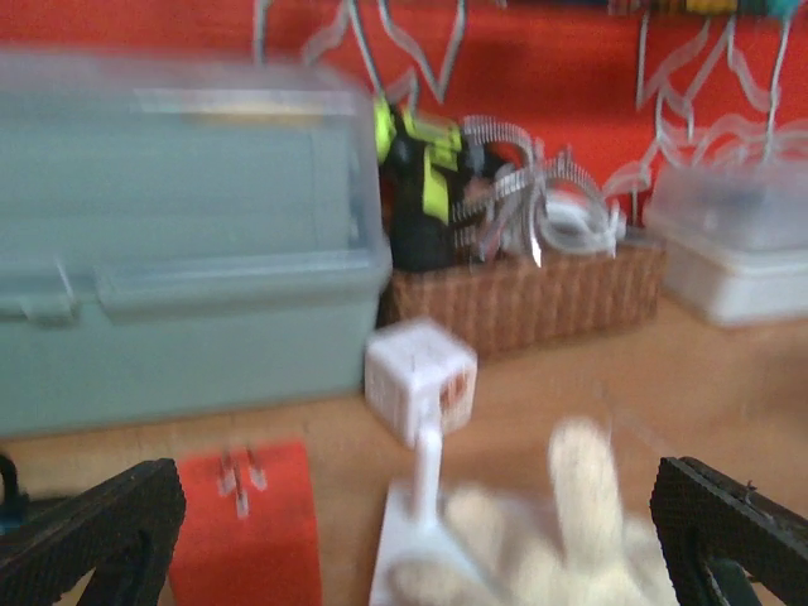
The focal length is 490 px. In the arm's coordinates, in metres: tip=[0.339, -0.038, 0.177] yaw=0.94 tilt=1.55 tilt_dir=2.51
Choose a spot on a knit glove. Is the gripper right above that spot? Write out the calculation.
Knit glove: at (607, 562)
Spot straight below the gripper: below the image
Offset right in the image ≈ 0.093 m
Offset up in the image ≈ 0.080 m
Image right, in the arm's axes = (cos(yaw), sin(yaw)) = (cos(0.94), sin(0.94)) = (0.590, 0.808)
Image up, in the arm's axes = (-sin(yaw), cos(yaw)) = (-0.808, 0.590)
Move = offset right · image right + offset up · image up = 0.093 · (0.590, 0.808) + 0.080 · (-0.808, 0.590) = (-0.010, 0.122) m
Target = tip + move = (0.339, -0.038) + (-0.010, 0.122) = (0.329, 0.084) m
Length of the move = √((-0.010)² + 0.122²) = 0.122 m
Lined up (within 0.02 m)? 0.122 ≥ 0.02, so no
